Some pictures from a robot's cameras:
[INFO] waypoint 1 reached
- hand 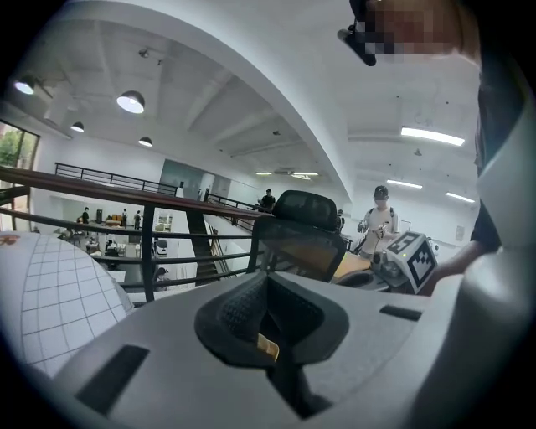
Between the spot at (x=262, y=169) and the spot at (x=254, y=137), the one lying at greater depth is the spot at (x=262, y=169).
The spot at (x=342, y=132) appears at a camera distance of 2.47 metres.
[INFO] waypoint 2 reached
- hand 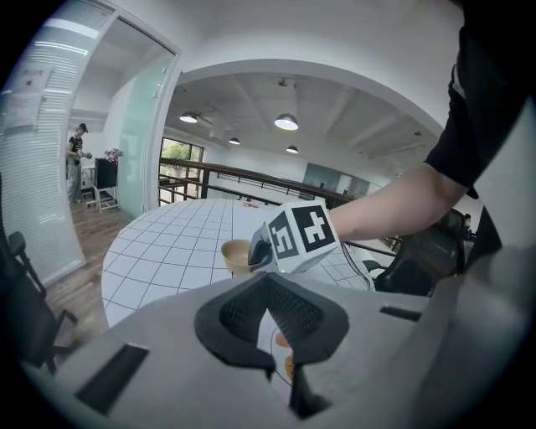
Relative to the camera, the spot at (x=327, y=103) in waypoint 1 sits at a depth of 1.73 metres.
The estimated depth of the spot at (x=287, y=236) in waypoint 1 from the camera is 0.67 metres.
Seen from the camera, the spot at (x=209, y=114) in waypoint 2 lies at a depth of 3.81 metres.
